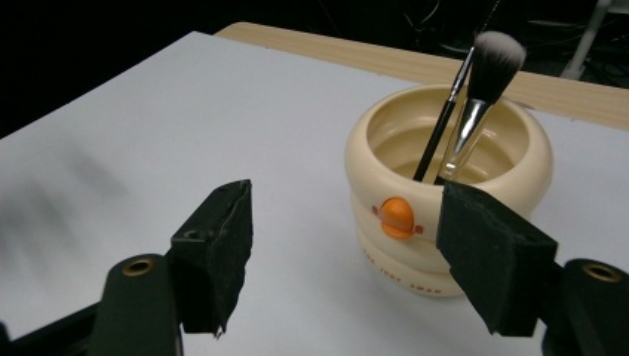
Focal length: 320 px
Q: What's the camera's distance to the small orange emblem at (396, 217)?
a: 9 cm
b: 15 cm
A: b
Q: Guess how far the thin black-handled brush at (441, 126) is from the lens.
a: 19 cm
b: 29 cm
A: a
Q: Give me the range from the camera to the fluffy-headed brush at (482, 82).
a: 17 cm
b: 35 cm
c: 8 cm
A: a
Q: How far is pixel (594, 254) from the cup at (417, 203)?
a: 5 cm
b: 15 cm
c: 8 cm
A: b
